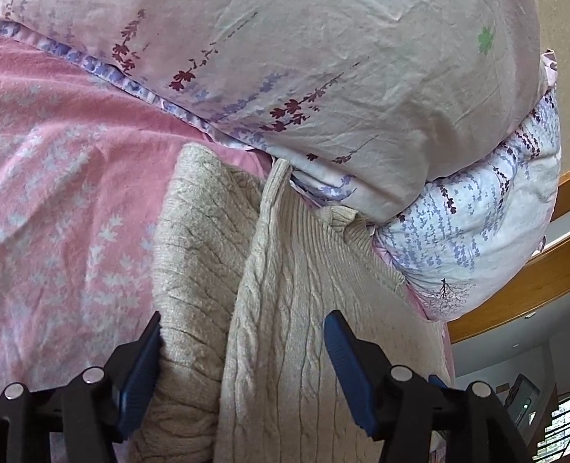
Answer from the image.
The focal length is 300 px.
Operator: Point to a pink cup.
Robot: I don't see any pink cup in this image.
Operator: Point to the sweater.
Robot: 275,363
Operator: When you look at this photo, can you tell me which of the two, the spot at 133,65 or the spot at 305,279, is positioned farther away from the camera that took it?
Robot: I think the spot at 305,279.
Operator: How much distance lies between the spot at 258,392 and the spot at 253,15, point to point? Roughly is fine.
Robot: roughly 17 centimetres
